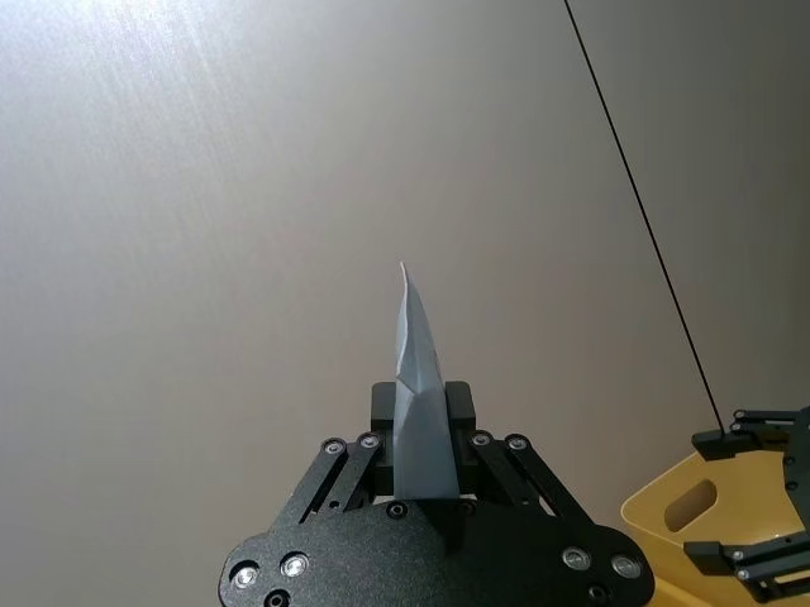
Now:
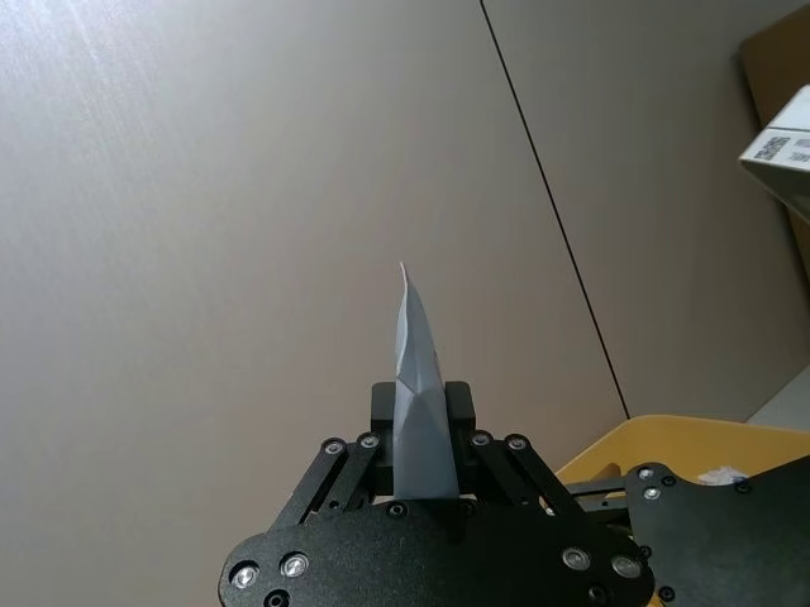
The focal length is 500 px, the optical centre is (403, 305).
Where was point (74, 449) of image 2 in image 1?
[181, 434]
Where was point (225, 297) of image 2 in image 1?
[319, 294]
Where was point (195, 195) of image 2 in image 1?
[293, 196]
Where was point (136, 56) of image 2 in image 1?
[242, 67]
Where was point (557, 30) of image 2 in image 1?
[645, 30]
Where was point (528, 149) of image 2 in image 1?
[615, 151]
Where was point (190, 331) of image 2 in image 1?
[286, 326]
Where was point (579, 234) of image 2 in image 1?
[669, 237]
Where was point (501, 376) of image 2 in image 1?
[588, 382]
